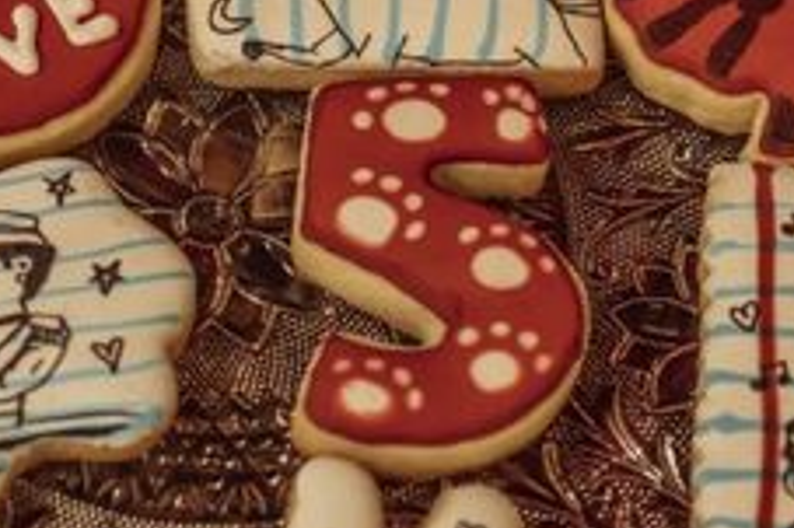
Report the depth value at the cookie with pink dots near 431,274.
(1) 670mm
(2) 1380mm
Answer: (1) 670mm
